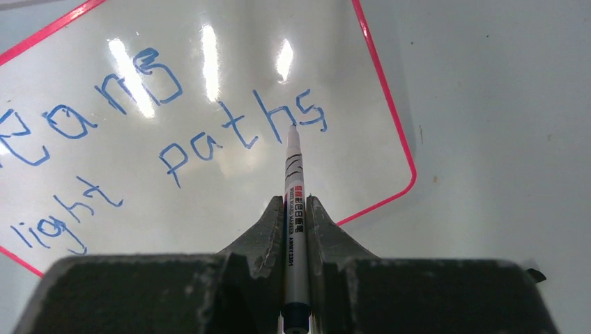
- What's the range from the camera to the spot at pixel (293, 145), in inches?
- 7.0 in
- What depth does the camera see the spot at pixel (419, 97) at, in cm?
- 38.6 cm
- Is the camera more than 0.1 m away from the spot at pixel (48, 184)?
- yep
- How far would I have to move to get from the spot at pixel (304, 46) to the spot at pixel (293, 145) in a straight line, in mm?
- 113 mm
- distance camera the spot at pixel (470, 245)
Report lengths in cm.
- 33.6 cm
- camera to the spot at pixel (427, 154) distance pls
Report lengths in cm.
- 36.8 cm
